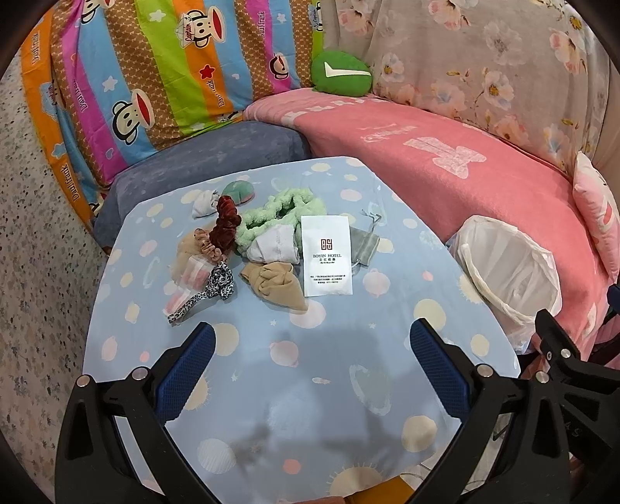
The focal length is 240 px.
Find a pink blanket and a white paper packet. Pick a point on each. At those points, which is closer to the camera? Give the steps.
Pink blanket: pixel (453, 172), depth: about 49.6 cm
White paper packet: pixel (326, 235), depth: about 33.3 cm
Comparison: 33.3 < 49.6
Closer: white paper packet
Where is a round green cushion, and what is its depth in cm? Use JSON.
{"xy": [334, 63], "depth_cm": 102.4}
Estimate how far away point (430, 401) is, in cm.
21.5
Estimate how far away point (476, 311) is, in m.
0.290
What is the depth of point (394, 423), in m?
0.205
